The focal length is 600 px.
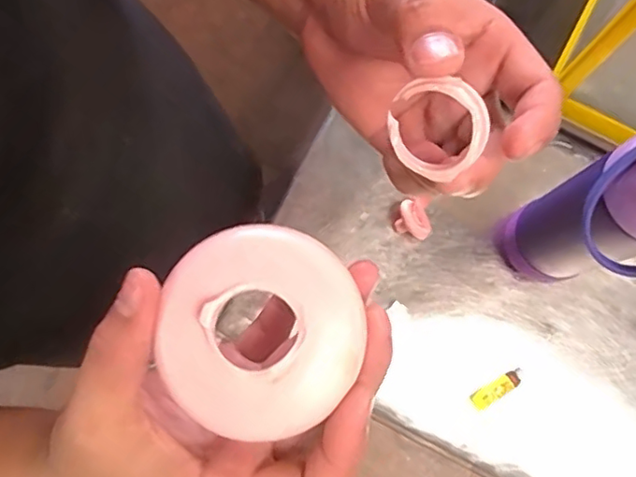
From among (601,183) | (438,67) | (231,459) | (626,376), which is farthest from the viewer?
(626,376)

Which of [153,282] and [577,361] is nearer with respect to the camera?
[153,282]

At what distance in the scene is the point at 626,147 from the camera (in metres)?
0.411

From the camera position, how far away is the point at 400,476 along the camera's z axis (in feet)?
4.413

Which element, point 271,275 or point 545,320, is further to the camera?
point 545,320

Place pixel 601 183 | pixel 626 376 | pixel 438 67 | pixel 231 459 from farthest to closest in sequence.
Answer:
1. pixel 626 376
2. pixel 601 183
3. pixel 231 459
4. pixel 438 67

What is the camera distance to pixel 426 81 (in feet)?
0.686

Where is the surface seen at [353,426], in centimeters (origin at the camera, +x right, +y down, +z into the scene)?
(1.3, 6.7, 21.5)

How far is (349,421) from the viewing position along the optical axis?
21.5cm

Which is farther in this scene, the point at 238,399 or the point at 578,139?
the point at 578,139

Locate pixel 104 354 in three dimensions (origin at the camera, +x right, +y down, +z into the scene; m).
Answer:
(-0.077, 0.042, 0.216)

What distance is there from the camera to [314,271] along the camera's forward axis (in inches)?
8.52

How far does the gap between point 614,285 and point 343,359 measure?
0.499m

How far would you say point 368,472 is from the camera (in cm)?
130.5

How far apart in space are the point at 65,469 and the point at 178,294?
3.56 inches

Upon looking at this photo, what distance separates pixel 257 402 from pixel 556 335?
1.546 feet

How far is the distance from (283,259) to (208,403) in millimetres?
58

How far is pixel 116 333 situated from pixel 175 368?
0.080 feet

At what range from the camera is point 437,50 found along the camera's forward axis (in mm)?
210

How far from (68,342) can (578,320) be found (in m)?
0.501

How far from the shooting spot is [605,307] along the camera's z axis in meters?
0.612

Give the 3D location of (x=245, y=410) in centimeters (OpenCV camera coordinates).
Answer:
(-2.5, 6.0, 21.1)

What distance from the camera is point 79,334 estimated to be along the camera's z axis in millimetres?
567
